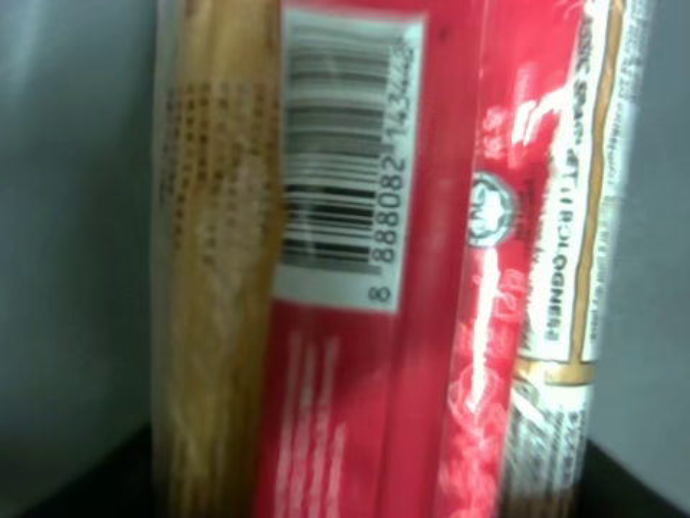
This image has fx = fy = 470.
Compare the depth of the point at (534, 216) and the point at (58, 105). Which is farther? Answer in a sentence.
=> In this photo, of the point at (534, 216) and the point at (58, 105), the more distant one is the point at (58, 105).
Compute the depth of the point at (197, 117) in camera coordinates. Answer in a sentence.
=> The distance from the camera to the point at (197, 117) is 0.058 metres.
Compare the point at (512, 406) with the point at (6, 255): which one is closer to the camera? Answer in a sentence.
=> Between the point at (512, 406) and the point at (6, 255), the one that comes first in depth is the point at (512, 406).
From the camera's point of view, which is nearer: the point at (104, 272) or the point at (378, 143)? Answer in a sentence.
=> Of the point at (378, 143) and the point at (104, 272), the one nearer the lens is the point at (378, 143).
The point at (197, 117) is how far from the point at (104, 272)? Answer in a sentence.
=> Measured in 3D, the distance from the point at (104, 272) to the point at (197, 117) is 0.049 metres.
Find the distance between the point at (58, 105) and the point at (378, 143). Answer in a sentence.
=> The Euclidean distance from the point at (58, 105) to the point at (378, 143) measures 0.069 metres.
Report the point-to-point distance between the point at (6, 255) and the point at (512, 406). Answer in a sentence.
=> The vector from the point at (6, 255) to the point at (512, 406) has a length of 0.094 metres.
